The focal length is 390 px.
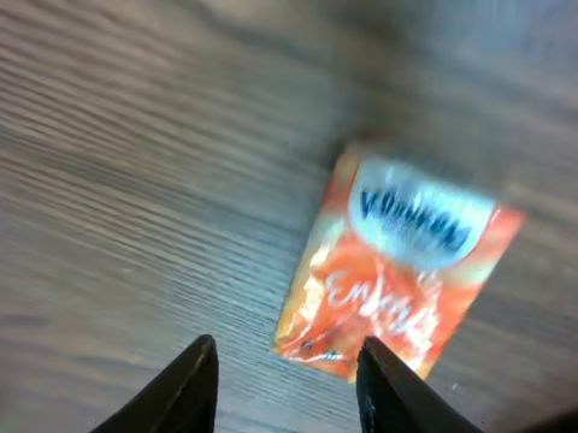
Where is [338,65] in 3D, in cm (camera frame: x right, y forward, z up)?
(1.5, 12.0, 4.7)

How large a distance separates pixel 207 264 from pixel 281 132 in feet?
0.20

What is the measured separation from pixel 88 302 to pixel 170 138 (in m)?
0.09

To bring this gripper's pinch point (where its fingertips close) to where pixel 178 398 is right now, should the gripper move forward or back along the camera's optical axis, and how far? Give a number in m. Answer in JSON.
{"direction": "back", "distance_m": 0.030}

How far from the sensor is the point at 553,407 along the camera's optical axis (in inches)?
5.88

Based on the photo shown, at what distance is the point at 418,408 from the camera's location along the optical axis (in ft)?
0.20

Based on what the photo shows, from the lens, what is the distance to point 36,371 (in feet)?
0.68

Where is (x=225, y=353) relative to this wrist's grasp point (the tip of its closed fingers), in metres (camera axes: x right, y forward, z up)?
(-0.027, 0.079, -0.027)

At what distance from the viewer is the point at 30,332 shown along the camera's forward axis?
0.645ft

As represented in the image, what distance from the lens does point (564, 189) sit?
120mm

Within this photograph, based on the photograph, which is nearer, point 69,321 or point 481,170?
point 481,170

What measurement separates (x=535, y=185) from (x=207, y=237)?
11.5cm

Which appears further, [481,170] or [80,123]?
[80,123]

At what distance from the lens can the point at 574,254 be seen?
0.415ft

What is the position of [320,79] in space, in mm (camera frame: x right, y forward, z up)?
(10, 123, 43)

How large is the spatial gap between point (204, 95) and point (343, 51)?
0.05 metres

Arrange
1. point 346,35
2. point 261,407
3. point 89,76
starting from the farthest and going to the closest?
point 261,407, point 89,76, point 346,35

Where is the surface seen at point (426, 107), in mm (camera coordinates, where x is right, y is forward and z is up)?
(42, 120, 33)

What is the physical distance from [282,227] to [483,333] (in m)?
0.08

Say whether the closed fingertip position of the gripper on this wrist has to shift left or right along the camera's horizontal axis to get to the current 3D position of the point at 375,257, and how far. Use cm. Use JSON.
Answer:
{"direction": "right", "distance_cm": 2.5}

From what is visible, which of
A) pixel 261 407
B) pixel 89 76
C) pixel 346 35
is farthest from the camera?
pixel 261 407

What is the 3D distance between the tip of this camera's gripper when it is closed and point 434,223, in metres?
0.05

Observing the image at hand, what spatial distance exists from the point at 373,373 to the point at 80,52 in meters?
0.14

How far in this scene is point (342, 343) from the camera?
0.13 metres

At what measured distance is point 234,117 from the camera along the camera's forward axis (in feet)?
0.44

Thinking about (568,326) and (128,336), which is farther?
(128,336)

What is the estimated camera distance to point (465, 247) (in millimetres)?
106
